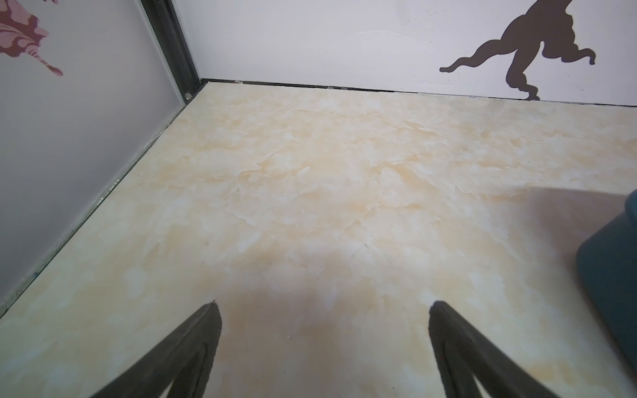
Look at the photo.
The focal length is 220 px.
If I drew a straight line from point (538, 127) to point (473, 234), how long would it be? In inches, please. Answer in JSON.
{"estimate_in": 10.0}
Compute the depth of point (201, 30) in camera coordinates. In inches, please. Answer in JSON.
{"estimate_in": 14.8}
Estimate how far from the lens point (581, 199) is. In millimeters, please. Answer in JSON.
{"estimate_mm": 237}
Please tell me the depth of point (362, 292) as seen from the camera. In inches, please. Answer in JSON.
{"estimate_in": 6.7}
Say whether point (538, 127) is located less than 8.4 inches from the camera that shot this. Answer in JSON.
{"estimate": false}
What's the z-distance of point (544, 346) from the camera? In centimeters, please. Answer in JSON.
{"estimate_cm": 15.0}
